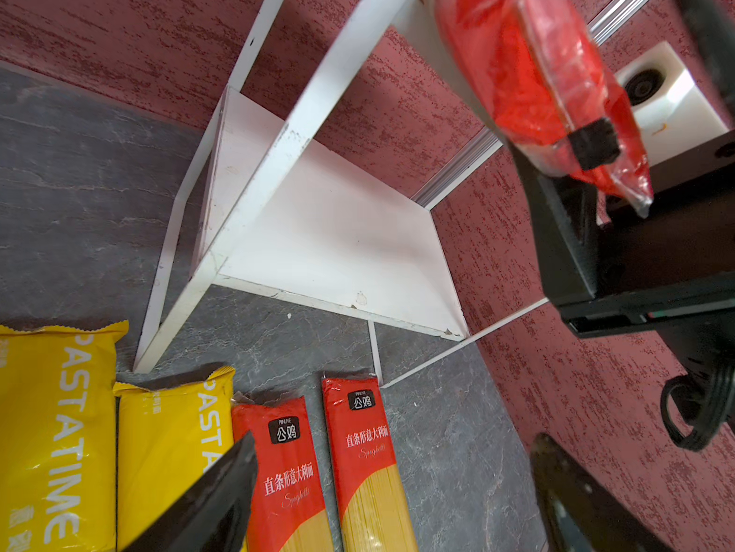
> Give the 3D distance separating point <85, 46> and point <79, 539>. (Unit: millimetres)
456mm.
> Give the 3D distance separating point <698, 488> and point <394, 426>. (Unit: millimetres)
533mm.
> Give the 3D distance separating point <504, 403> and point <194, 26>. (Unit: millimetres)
778mm.
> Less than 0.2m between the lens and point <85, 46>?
No.
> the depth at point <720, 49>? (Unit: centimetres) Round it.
7cm.
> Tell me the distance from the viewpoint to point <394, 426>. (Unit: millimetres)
443mm.
